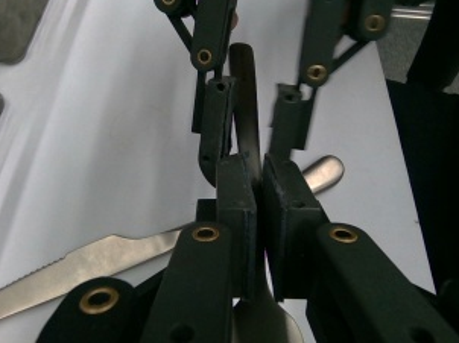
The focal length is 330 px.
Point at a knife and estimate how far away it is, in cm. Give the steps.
Position in the image: (114, 254)
Opposite edges: (45, 265), (57, 296)
Apparent span = √((57 − 45)² + (296 − 265)²) = 33 px
Real span ≈ 1.8 cm
Depth = focal length × real span ÷ apparent span = 330 × 1.8 ÷ 33 = 18.0 cm
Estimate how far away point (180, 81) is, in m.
0.229
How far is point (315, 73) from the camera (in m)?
0.107
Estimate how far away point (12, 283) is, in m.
0.166
